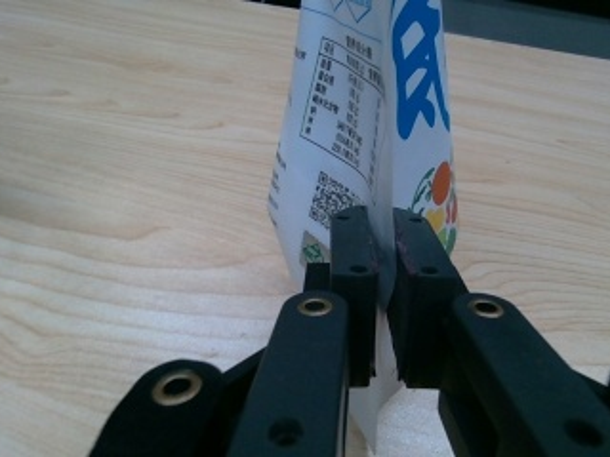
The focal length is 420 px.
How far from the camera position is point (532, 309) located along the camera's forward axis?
173 mm

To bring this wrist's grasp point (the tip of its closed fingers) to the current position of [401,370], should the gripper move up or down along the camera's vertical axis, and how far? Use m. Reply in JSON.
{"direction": "down", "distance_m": 0.021}

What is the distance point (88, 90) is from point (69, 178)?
0.334ft

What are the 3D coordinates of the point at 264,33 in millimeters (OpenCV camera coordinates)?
(-37, -181, 388)

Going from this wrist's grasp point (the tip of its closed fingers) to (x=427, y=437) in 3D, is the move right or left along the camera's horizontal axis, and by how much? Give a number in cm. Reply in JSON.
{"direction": "right", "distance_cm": 2.3}

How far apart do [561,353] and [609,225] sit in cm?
9.5

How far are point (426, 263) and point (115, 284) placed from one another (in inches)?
5.90

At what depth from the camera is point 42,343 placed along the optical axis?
16.6 cm

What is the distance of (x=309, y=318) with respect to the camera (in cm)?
6.8

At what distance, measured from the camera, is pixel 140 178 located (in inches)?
9.31

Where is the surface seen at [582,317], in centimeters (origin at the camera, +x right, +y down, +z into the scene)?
(12.1, 3.9, 17.0)

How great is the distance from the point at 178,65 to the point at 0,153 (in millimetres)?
140

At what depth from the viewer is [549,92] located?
316 mm

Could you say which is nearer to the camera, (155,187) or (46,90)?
(155,187)

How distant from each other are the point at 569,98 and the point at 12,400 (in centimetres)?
38.4

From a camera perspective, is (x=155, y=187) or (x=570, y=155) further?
(x=570, y=155)

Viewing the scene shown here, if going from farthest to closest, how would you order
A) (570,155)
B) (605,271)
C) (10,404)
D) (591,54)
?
(591,54)
(570,155)
(605,271)
(10,404)

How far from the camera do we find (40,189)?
0.752 feet

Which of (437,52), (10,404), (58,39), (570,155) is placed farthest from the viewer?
(58,39)

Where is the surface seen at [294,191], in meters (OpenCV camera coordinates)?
(-0.003, -0.011, 0.123)

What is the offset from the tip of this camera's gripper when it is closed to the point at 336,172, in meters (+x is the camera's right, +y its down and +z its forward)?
(-0.011, -0.021, -0.001)

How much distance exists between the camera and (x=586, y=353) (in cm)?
15.8

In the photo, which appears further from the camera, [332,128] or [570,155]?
[570,155]

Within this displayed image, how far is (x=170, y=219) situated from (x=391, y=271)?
0.153 meters

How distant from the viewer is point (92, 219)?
0.699 ft

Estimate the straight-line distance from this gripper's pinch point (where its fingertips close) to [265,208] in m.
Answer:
0.116

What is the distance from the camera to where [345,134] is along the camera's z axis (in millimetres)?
105
